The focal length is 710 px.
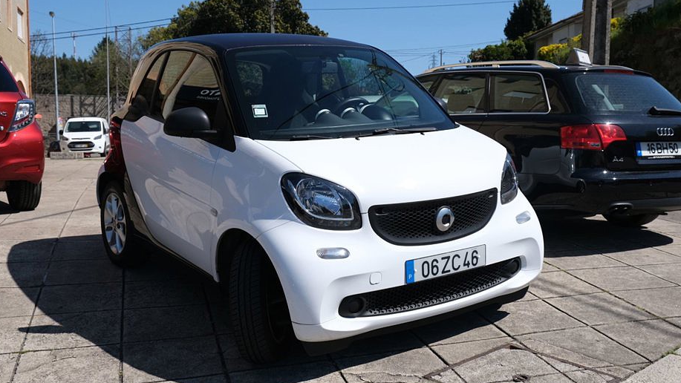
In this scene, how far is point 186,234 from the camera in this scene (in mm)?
4130

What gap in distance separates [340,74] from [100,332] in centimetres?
209

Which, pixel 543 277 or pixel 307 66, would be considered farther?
pixel 543 277

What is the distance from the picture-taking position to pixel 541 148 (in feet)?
19.2

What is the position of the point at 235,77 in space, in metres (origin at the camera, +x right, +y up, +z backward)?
(-0.60, 0.65, -4.03)

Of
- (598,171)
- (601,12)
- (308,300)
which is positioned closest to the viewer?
(308,300)

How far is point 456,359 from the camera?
359 centimetres

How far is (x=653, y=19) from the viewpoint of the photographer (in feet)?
77.6

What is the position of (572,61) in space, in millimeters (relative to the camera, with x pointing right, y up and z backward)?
(2287, 1283, -6921)

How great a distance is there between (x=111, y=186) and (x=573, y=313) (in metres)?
3.39

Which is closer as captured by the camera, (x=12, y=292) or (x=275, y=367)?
(x=275, y=367)

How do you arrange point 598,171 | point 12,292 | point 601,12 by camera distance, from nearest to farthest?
point 12,292, point 598,171, point 601,12

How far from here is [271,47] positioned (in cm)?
432

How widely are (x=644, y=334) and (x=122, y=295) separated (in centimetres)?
321

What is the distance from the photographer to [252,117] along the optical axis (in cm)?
380

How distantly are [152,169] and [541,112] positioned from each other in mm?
3292

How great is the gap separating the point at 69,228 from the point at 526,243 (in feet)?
15.6

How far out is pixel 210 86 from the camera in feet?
13.7

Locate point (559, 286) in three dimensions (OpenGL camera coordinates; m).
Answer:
(1.51, -0.65, -4.88)

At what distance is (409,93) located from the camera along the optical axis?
15.0 ft

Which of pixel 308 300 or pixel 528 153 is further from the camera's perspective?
pixel 528 153

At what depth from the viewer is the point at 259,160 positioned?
11.5 feet

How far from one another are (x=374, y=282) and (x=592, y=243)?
370 cm
